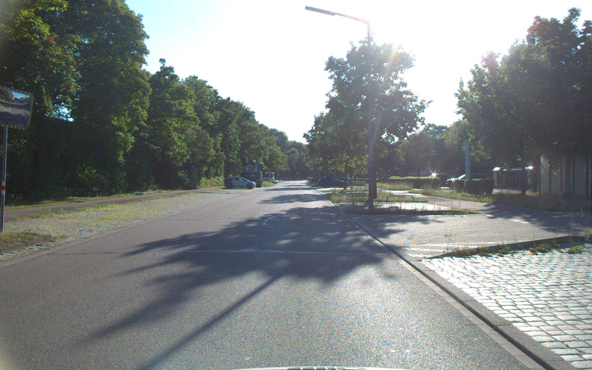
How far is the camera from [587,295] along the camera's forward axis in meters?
6.31

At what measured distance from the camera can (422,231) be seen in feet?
45.0

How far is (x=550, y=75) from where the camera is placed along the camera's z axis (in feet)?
98.8

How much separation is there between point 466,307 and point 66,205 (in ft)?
77.8

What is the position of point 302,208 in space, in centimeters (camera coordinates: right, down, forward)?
(9, 119, 2360)

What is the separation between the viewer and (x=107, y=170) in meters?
37.5

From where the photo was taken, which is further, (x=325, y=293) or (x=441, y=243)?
(x=441, y=243)

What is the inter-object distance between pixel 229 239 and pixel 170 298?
19.0 feet

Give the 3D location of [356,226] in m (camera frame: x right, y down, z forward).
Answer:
(1.75, 1.33, 15.53)

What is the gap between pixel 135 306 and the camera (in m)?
5.96

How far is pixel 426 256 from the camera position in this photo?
9.55 metres

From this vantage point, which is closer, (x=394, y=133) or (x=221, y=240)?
(x=221, y=240)

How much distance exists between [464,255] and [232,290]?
16.0 ft

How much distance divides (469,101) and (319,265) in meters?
28.7

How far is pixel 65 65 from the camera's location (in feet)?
67.9

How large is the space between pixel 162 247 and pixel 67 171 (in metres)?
25.2

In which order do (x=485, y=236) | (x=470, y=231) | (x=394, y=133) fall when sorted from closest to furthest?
1. (x=485, y=236)
2. (x=470, y=231)
3. (x=394, y=133)

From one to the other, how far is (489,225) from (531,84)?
17662 mm

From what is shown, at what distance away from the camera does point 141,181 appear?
43.8 metres

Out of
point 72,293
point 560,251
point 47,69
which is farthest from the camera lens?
point 47,69

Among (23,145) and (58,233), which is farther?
(23,145)

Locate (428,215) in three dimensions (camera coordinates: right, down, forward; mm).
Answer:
(4664, 1180, 18217)

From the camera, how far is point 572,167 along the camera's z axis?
102 ft
